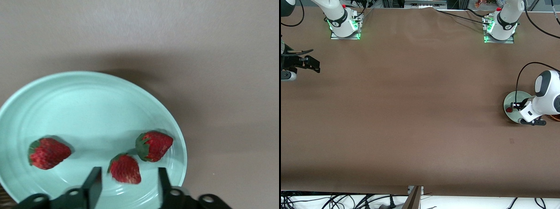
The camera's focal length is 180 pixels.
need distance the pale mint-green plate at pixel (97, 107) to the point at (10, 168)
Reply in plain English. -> My estimate is 11.7 centimeters.
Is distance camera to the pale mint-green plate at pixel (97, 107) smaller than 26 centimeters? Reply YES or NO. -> YES.
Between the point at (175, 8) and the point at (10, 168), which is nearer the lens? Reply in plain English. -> The point at (175, 8) is closest.
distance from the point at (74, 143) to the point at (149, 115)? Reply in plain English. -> Approximately 9.1 centimeters.
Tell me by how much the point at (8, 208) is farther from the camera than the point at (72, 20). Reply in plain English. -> I'd say 7.4 centimeters.
